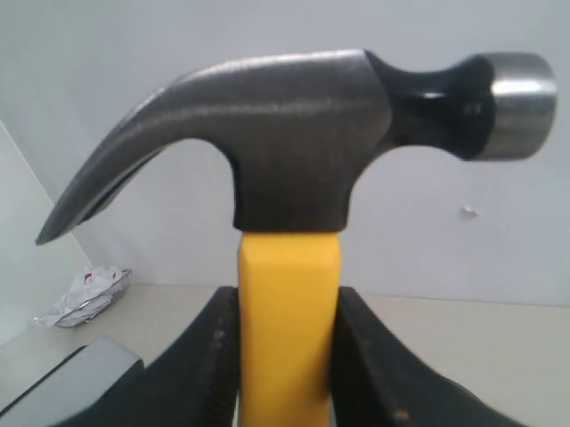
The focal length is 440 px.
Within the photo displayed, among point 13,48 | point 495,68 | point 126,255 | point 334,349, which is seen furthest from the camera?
point 126,255

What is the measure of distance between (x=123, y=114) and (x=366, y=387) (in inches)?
34.01

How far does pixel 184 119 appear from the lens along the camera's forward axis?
3.43 inches

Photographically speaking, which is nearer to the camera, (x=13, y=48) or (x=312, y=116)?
(x=312, y=116)

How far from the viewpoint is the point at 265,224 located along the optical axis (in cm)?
9.3

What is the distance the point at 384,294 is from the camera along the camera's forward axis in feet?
2.114

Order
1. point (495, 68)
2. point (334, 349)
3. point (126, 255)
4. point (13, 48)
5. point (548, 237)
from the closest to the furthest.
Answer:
point (495, 68)
point (334, 349)
point (548, 237)
point (13, 48)
point (126, 255)

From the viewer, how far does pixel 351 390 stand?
0.090m

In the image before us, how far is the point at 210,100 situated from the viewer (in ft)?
0.280

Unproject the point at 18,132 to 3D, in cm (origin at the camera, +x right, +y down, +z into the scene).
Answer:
(-75.4, -18.1, 125.9)

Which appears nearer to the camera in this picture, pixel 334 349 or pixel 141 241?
pixel 334 349

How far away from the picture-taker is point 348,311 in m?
0.100

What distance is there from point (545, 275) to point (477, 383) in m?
0.138

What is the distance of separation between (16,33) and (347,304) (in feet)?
3.709

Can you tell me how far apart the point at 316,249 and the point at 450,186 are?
1.429 feet

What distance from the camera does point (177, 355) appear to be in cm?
8.1

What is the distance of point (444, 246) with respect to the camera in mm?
535

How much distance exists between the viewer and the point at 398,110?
3.37 inches

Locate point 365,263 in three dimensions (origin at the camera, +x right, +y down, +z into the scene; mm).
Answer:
(119, 99, 640)

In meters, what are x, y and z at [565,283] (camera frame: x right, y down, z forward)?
(0.292, 0.091, 0.458)

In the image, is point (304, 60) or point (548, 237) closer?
point (304, 60)

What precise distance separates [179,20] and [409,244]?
45.0 centimetres

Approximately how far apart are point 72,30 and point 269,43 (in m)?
0.481
